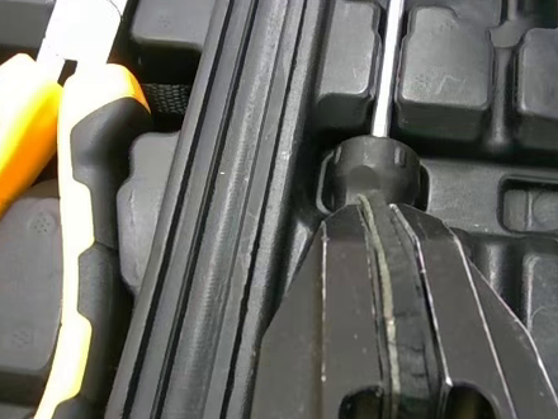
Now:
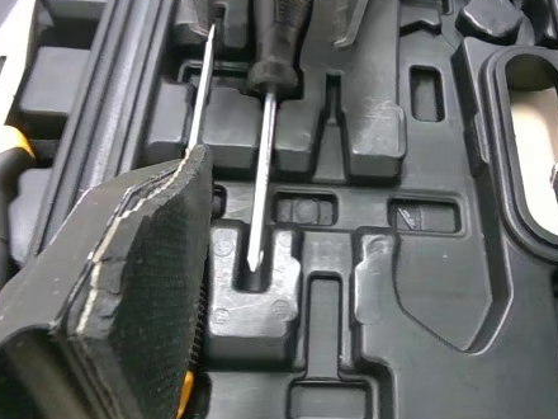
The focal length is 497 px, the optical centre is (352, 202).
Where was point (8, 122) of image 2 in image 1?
[113, 57]
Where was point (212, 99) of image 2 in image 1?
[412, 27]
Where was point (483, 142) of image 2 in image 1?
out of view
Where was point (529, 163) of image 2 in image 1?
out of view
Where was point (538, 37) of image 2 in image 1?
out of view
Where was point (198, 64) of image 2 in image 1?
out of view
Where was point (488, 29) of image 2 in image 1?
out of view
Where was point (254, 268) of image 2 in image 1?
hidden
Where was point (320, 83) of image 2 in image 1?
out of view
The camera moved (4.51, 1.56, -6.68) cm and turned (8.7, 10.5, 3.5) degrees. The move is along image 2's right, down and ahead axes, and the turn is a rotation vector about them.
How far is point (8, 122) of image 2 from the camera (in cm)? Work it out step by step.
Match in image 1: (113, 57)
Lens distortion: too large to triangulate
Estimated depth ~ 17.5 cm
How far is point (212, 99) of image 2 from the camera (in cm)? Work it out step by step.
Match in image 1: (412, 27)
Lens distortion: small
Without the rotation = (412, 27) rotated by (-8.7, -10.5, -3.5) degrees = (312, 108)
Shift in x = 312 - 212 = 100 px
Pixels from centre = 312 - 352 = -40 px
Depth = (focal length * move right - pixels from centre * move ahead) / shift = (497 * 4.51 - (-40) * (-6.68)) / 100 = (2241.47 - 267.2) / 100 = 1974.27 / 100 = 19.7 cm
